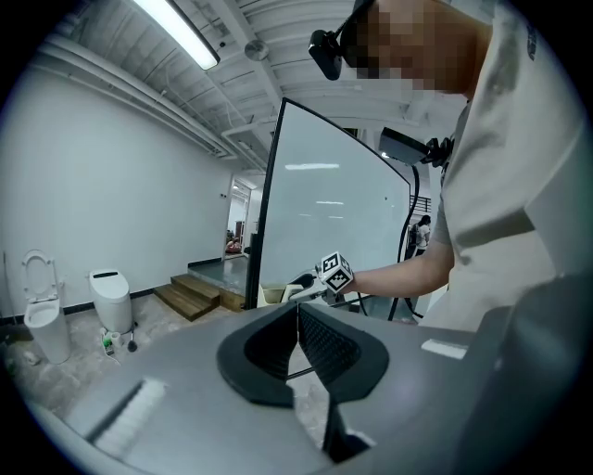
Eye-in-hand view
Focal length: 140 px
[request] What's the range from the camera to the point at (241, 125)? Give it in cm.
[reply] 183.7 cm
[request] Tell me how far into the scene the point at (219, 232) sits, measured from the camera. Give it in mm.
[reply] 2899 mm
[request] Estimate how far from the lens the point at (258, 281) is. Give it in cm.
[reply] 45.8 cm
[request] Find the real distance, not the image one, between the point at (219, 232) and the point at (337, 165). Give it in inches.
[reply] 118.5 in
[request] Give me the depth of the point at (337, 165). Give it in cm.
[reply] 58.5 cm
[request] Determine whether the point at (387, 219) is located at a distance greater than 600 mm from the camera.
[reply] yes
